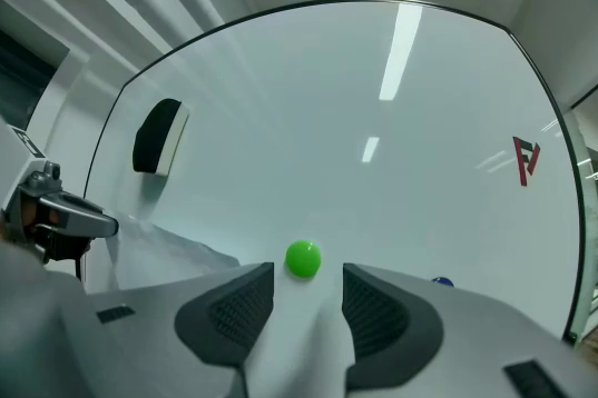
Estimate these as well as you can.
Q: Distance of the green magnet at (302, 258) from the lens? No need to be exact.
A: The range from the camera to the green magnet at (302, 258) is 0.13 m.
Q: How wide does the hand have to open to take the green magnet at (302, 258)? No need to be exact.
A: The width of the green magnet at (302, 258) is 0.03 m.
